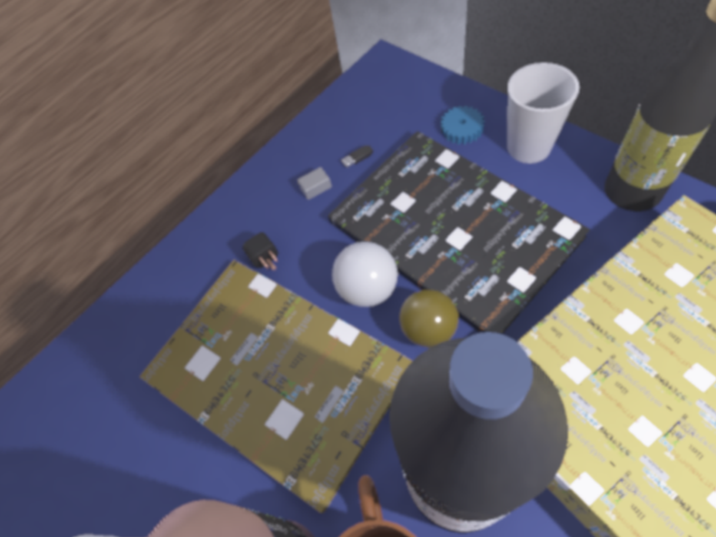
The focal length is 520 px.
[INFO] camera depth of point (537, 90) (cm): 60.0
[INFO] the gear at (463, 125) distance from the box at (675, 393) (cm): 37.6
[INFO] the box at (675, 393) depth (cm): 42.8
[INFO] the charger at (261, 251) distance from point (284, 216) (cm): 7.2
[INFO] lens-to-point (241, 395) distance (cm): 51.8
